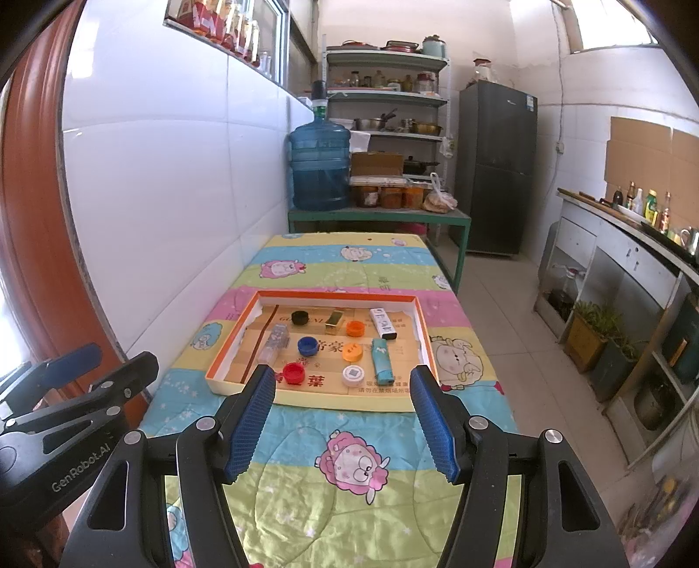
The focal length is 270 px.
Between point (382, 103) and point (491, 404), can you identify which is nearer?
point (491, 404)

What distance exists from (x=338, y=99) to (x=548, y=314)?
2.239m

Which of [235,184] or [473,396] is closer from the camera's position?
[473,396]

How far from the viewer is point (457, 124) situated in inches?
69.87

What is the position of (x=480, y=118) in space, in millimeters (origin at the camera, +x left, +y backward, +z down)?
(-994, -1460, -1324)

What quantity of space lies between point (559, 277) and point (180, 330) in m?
1.725

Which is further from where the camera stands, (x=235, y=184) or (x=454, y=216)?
(x=454, y=216)

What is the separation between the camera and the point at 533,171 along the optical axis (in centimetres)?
161.5

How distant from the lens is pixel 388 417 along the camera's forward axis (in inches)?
11.89

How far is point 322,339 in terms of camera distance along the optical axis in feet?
1.376

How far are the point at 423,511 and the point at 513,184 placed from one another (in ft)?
7.465

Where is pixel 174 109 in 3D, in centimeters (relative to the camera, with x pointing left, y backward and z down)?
(28.8, -30.3, -32.0)

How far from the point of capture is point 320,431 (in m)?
0.288

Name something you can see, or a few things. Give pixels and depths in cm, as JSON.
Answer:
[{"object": "orange cap", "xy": [355, 328], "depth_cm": 43.9}, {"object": "teal lighter", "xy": [382, 360], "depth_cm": 36.8}, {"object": "blue cap", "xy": [309, 346], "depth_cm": 39.9}, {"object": "striped cartoon quilt", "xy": [349, 493], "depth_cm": 22.1}, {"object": "green bench", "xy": [380, 216], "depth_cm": 110.2}, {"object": "white cap", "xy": [353, 375], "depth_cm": 34.6}]

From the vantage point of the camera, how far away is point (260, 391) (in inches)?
3.97

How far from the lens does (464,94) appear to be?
156.0 cm

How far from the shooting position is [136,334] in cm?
29.6

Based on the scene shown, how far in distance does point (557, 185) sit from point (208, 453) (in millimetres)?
2440
